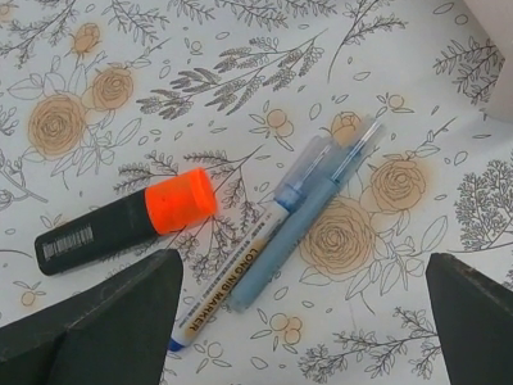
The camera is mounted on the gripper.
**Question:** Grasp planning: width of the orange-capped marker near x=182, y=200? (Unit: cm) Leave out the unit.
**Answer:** 2.5

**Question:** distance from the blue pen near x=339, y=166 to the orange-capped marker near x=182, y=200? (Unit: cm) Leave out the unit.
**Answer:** 8.2

